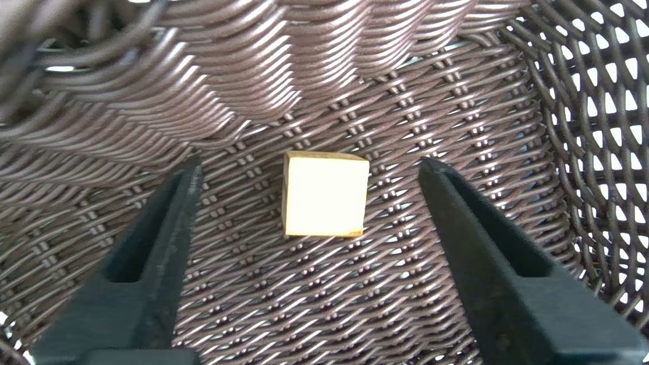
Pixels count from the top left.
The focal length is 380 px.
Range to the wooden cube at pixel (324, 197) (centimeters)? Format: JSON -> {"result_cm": 12}
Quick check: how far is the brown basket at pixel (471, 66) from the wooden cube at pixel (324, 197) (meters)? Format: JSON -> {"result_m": 0.08}
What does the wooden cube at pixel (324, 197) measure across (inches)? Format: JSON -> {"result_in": 1}
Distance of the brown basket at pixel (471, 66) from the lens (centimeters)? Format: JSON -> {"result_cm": 14}
